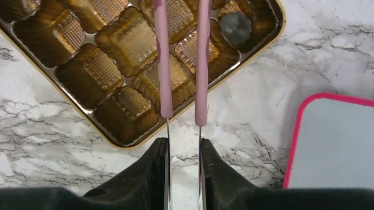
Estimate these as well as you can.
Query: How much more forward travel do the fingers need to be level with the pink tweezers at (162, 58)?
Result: about 2.8 cm
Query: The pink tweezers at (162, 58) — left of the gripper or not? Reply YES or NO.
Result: YES
